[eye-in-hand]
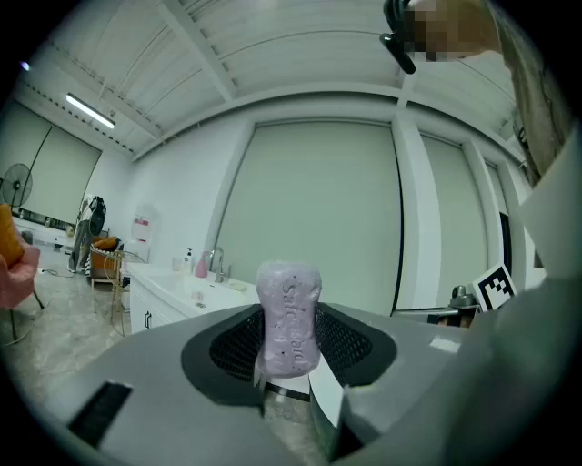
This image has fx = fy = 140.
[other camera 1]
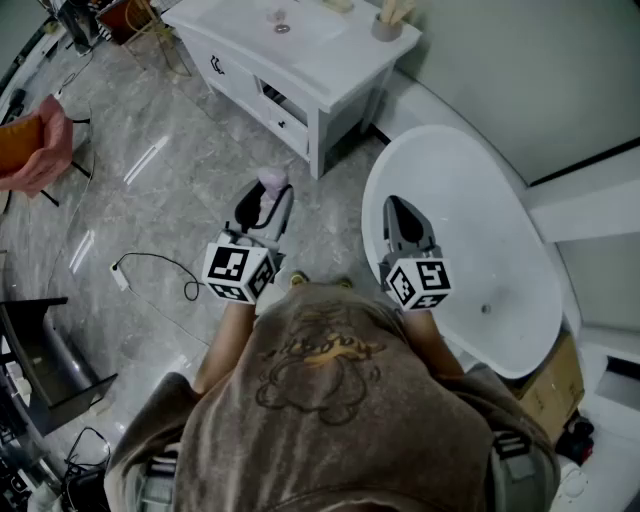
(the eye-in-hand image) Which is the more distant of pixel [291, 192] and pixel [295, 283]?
Pixel [291, 192]
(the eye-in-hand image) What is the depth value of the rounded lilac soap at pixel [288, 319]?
9.4 cm
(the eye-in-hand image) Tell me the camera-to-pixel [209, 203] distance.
114.8 cm
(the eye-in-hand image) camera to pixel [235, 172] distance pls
131.6 cm
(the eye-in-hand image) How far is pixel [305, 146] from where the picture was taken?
124.4 cm
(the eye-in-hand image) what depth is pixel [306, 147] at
123.6 cm
